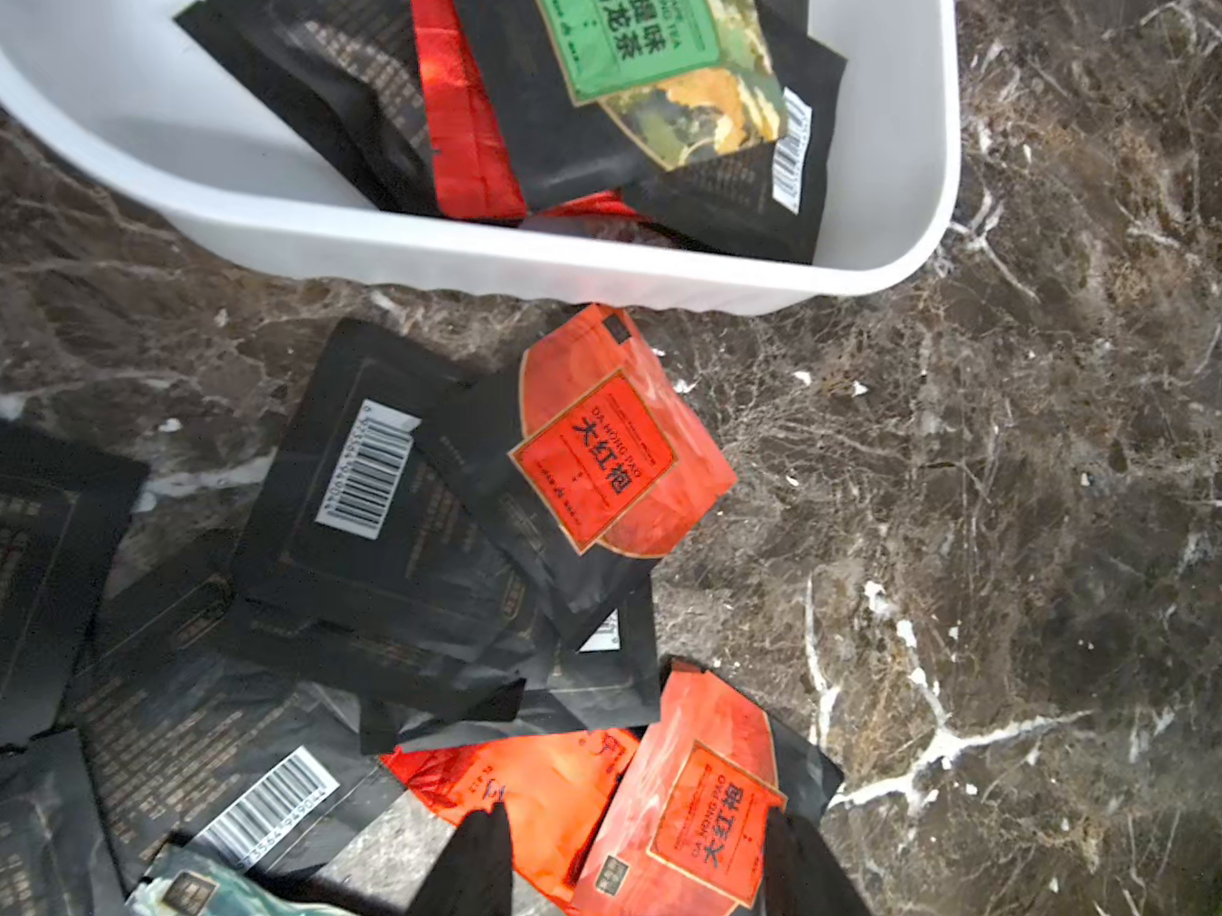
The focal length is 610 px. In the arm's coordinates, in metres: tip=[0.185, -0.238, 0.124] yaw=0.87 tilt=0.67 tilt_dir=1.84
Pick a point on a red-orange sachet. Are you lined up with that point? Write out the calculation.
Red-orange sachet: at (683, 844)
Going straight down, the gripper lands at: (526, 703)
Offset right in the picture: about 0.055 m
Offset up in the picture: about -0.052 m
Picture right, in the arm's axes = (cos(yaw), sin(yaw)) = (cos(0.87), sin(0.87)) = (0.645, 0.764)
Picture up, in the arm's axes = (-sin(yaw), cos(yaw)) = (-0.764, 0.645)
Move = offset right * picture right + offset up * picture up = 0.055 * (0.645, 0.764) + (-0.052) * (-0.764, 0.645) = (0.075, 0.008) m
Target = tip + move = (0.185, -0.238) + (0.075, 0.008) = (0.260, -0.230) m
Length of the move = sqrt(0.075^2 + 0.008^2) = 0.075 m
Lined up (within 0.02 m)? 0.075 >= 0.02, so no
